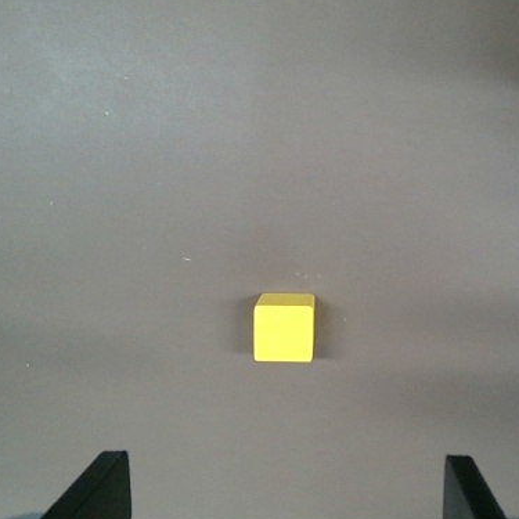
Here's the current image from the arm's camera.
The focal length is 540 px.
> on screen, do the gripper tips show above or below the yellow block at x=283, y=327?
Below.
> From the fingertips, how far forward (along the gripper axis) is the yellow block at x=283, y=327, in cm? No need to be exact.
Approx. 28 centimetres.
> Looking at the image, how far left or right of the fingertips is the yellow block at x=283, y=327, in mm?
23 millimetres left.
